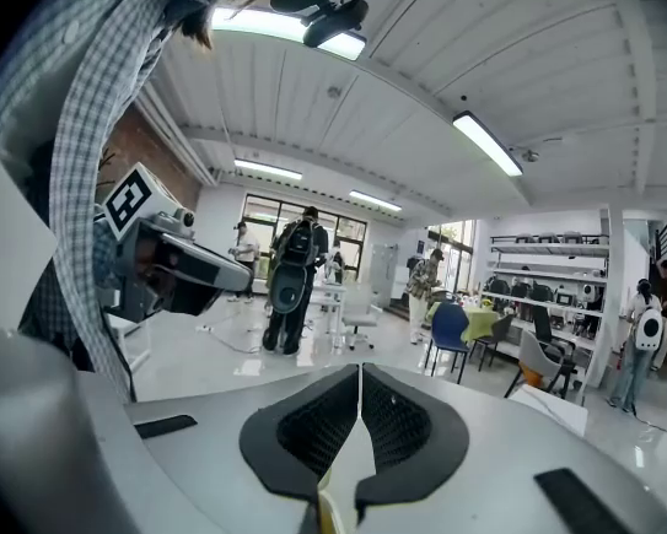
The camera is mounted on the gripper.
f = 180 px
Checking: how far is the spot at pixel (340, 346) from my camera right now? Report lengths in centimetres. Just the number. 233.1
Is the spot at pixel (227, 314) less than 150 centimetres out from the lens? No
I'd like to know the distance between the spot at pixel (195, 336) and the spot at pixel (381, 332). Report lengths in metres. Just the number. 2.807
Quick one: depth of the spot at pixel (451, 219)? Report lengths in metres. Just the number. 3.906
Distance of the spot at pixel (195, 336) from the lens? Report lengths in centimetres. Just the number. 189.1
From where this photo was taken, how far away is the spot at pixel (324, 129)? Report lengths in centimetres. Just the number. 228.0
